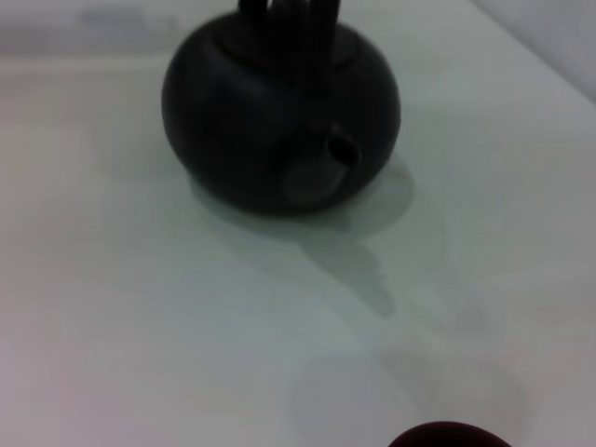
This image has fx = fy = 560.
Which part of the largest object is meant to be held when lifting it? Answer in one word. Handle
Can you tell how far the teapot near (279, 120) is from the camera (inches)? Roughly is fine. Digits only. 10
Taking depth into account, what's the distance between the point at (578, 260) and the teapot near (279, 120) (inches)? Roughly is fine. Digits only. 7
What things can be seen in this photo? Black teapot, dark rounded object at bottom edge, pale surface
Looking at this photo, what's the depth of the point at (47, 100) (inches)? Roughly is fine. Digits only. 15
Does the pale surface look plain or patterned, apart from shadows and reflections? Plain, no pattern
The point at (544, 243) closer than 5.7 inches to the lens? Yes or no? No
